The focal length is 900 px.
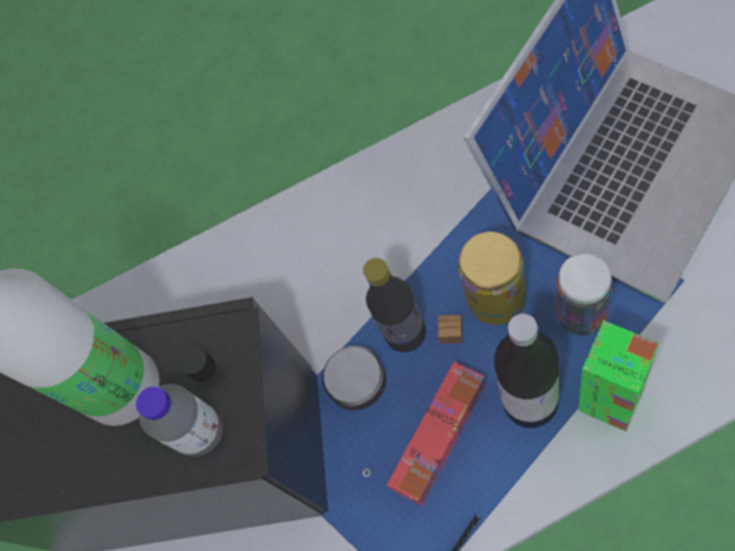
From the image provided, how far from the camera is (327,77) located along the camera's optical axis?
7.775ft

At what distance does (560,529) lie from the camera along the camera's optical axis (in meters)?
1.826

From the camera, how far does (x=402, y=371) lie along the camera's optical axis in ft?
4.146

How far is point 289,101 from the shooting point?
236.3 centimetres

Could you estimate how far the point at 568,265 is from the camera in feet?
3.714

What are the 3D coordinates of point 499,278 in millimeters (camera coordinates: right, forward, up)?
(168, 1137, -4)

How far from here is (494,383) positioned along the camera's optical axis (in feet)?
4.040

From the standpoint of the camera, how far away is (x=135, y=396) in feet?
3.226

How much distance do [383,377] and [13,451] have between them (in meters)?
0.459

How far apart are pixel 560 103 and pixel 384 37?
119.8 centimetres

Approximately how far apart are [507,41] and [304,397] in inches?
56.21

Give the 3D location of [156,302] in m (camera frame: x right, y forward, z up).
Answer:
(-0.313, 1.382, -0.040)

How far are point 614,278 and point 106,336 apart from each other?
688 mm

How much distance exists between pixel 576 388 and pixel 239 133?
4.584 feet

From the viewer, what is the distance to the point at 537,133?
1.254m

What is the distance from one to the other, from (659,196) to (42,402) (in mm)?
856

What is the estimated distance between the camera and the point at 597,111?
1349 mm

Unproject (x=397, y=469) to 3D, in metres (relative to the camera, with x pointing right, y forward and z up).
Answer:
(0.040, 1.174, -0.251)
